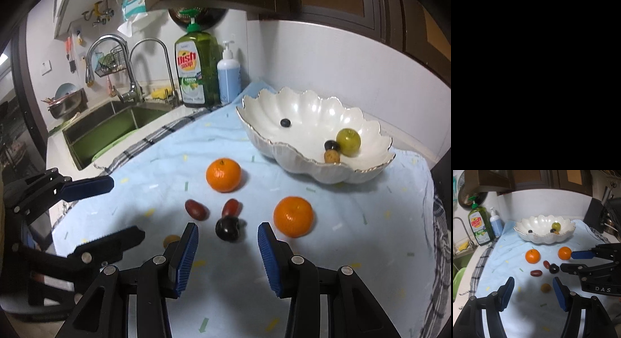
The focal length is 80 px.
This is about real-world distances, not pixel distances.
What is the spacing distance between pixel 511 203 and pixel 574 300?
501 millimetres

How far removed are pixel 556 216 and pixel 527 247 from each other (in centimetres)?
33.7

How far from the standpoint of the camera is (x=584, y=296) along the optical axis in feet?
0.468

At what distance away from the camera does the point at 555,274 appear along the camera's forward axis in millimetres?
205

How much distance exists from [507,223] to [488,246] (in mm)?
179

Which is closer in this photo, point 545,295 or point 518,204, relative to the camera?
point 545,295

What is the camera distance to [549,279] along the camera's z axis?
0.641 feet

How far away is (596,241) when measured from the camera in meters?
0.316

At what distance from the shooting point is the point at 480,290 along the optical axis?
0.548 feet

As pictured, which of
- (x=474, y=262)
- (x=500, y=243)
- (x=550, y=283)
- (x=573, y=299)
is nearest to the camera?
(x=573, y=299)

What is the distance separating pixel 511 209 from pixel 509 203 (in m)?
0.037

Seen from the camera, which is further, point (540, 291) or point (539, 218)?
point (539, 218)

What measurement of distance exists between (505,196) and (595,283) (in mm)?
516

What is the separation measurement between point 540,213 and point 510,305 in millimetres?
495

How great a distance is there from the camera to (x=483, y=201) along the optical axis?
315mm

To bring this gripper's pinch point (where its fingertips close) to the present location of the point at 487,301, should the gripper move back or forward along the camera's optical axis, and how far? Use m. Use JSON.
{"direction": "back", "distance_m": 0.073}

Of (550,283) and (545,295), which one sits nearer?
(545,295)

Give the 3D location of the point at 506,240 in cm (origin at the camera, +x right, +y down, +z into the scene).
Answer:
(-15.4, -6.8, 37.7)

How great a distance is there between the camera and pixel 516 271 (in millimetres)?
221

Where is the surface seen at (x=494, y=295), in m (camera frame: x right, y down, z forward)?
(-0.044, 0.043, 0.064)

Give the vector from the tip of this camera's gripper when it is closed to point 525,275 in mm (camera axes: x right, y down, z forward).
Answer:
(-25, 19, 81)

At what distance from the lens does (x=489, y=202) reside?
0.334 metres

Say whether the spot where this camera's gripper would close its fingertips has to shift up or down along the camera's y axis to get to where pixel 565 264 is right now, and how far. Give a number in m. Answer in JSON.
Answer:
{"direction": "up", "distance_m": 0.023}

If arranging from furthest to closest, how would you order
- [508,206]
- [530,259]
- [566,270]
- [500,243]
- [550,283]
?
[508,206] → [500,243] → [530,259] → [550,283] → [566,270]

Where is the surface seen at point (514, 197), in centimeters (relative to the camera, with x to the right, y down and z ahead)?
(-12.2, -32.7, 36.0)

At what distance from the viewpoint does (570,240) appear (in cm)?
33.1

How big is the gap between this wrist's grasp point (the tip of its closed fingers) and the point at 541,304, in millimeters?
72
